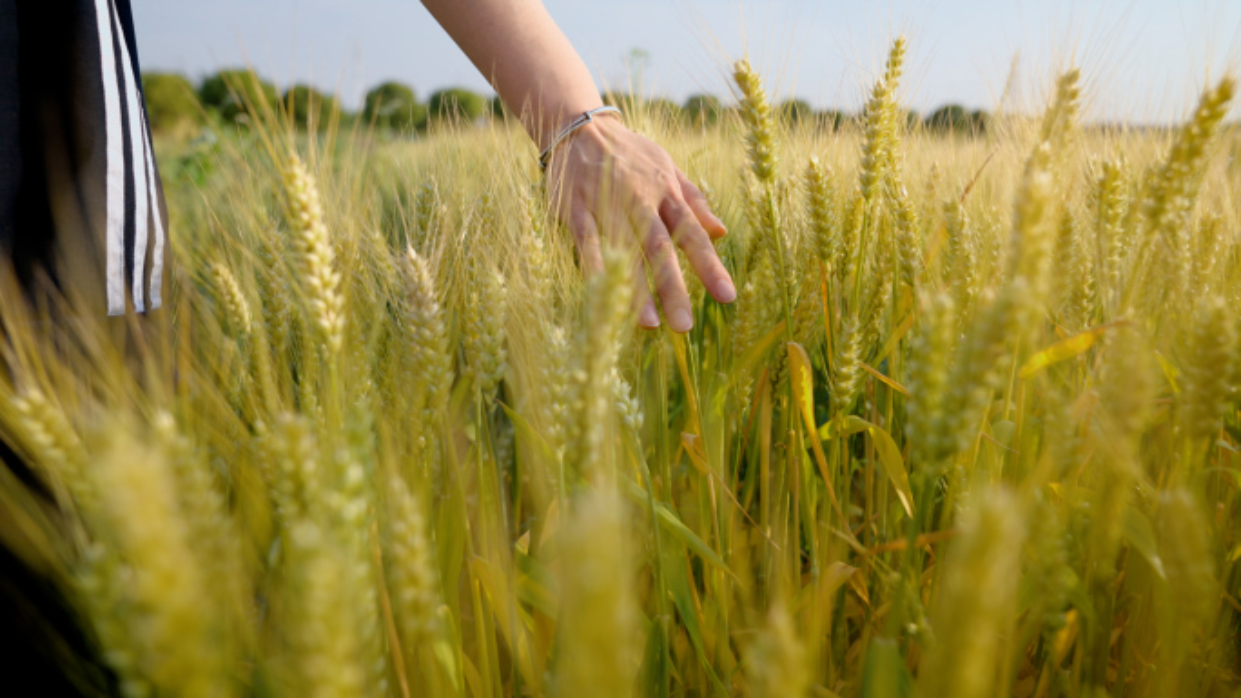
**Question:** If you measured the bracelet near (570, 131) with a tape, what would you get along its longest side? [mm]
**Answer:** 60

